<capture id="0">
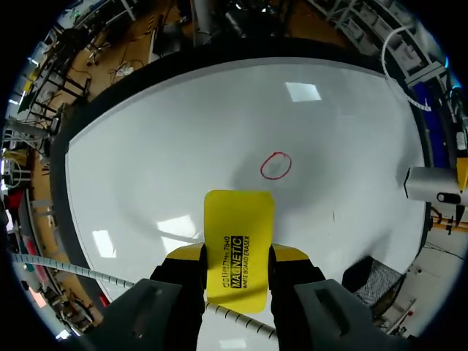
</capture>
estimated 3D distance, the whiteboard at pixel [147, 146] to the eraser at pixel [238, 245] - 0.163 metres
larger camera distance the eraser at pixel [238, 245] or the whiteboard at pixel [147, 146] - The whiteboard
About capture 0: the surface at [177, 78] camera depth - 0.172 metres
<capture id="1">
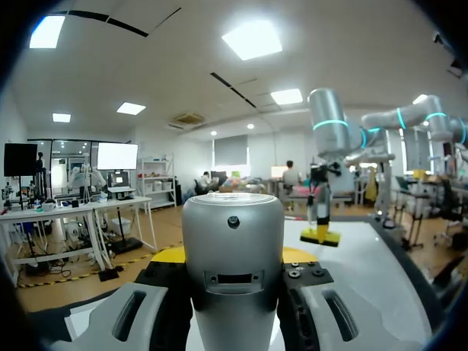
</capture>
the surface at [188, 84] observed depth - 2.501 metres
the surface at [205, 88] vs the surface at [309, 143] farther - The surface at [309, 143]
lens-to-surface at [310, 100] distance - 0.380 metres
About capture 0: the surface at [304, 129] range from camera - 0.176 metres
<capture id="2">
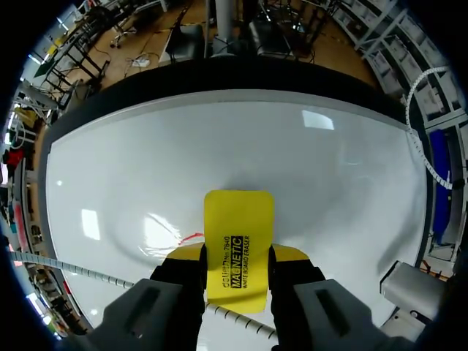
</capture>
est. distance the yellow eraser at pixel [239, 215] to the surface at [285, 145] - 0.086 metres
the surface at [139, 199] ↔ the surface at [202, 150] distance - 0.084 metres
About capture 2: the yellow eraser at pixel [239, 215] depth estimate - 0.095 metres
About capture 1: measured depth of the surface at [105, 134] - 4.138 metres
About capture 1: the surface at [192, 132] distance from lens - 5.293 metres
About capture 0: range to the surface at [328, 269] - 0.174 metres
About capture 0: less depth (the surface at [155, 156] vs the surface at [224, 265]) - The surface at [224, 265]
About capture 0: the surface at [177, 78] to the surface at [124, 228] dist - 0.226 metres
